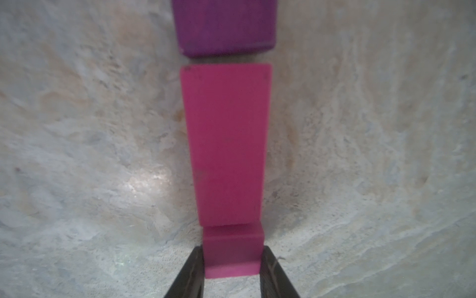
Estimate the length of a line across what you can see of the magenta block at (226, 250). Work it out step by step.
True size ~ 3.0 cm
Endpoints: (203, 252), (263, 247)
Size in pixels = sqrt((263 - 203)**2 + (252 - 247)**2) = 60 px
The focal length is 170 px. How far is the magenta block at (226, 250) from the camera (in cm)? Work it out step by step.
Distance = focal length * true size / size in pixels = 170 * 3.0 / 60 = 8.5 cm
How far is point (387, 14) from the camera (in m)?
0.06
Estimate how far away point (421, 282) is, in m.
0.14
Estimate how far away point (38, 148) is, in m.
0.07
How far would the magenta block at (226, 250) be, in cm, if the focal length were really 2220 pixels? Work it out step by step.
Distance = focal length * true size / size in pixels = 2220 * 3.0 / 60 = 111.0 cm
